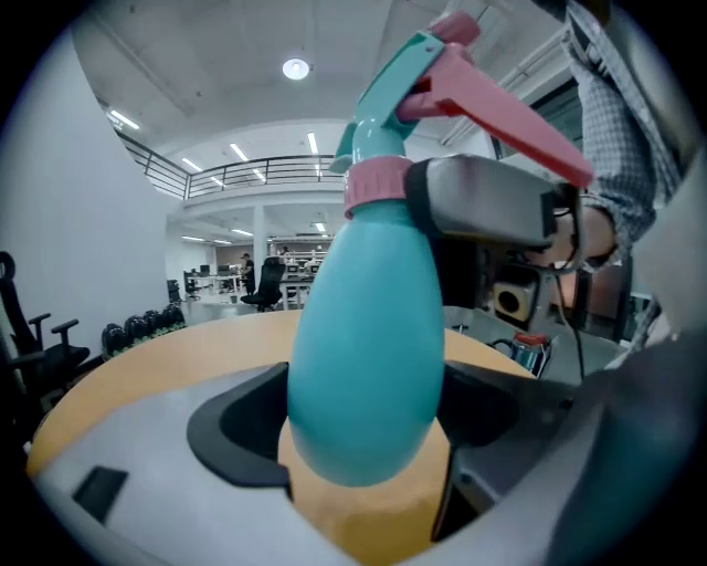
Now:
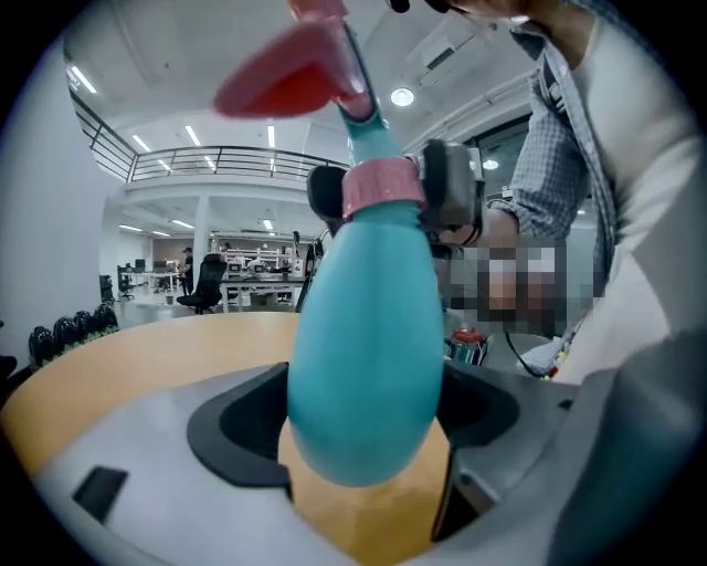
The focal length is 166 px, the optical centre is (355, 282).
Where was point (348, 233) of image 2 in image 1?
moved
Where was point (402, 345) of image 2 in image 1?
moved
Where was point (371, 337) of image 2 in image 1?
moved
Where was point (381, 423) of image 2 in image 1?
moved
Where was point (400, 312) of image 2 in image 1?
moved
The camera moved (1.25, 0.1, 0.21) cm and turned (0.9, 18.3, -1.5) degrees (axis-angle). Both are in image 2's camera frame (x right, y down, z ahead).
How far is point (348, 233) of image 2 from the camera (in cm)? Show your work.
Match in image 1: it moved, so can't triangulate
Estimated depth ≈ 7.0 cm
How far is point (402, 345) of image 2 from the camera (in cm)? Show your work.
Match in image 1: it moved, so can't triangulate
Estimated depth ≈ 5.8 cm
